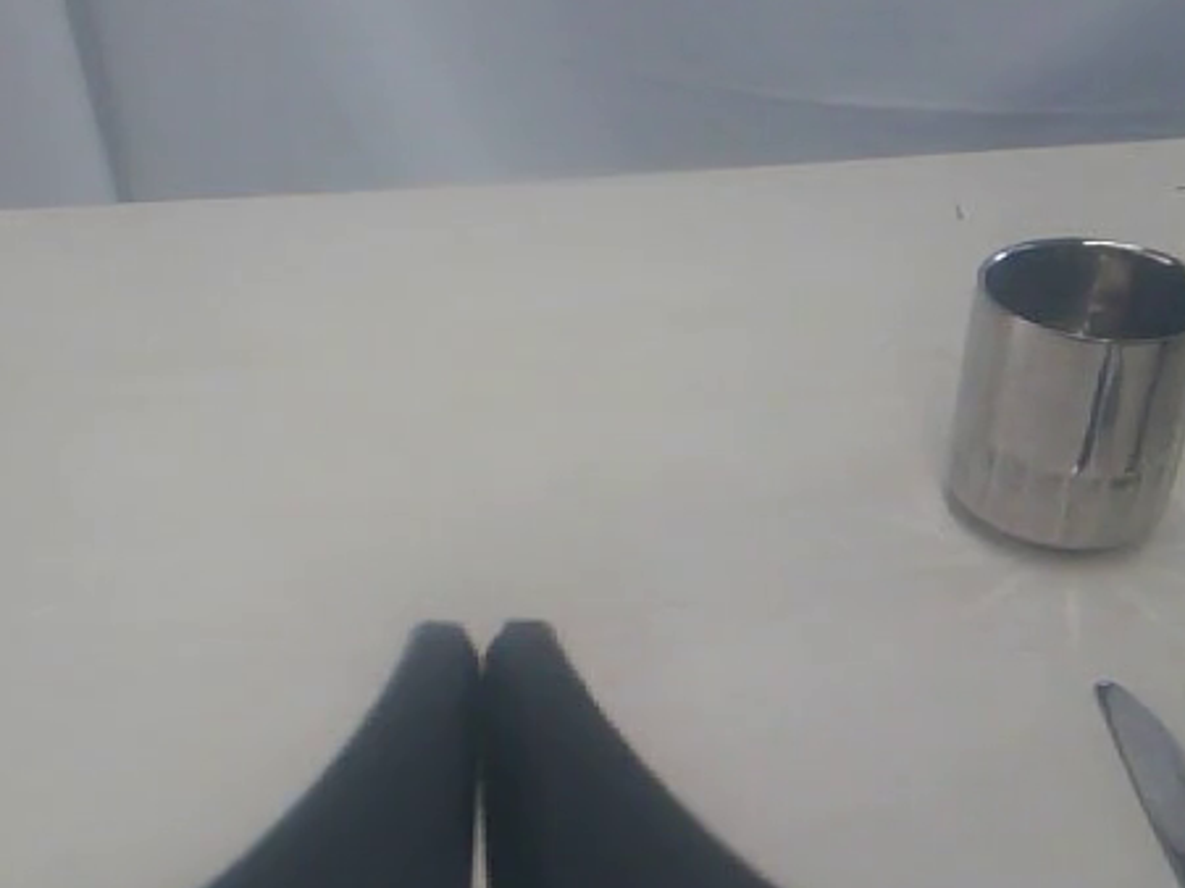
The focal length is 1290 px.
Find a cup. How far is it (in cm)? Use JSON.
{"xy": [1104, 416], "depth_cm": 37.6}
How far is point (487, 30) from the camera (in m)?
0.846
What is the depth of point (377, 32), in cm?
84.2
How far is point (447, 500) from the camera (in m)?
0.452
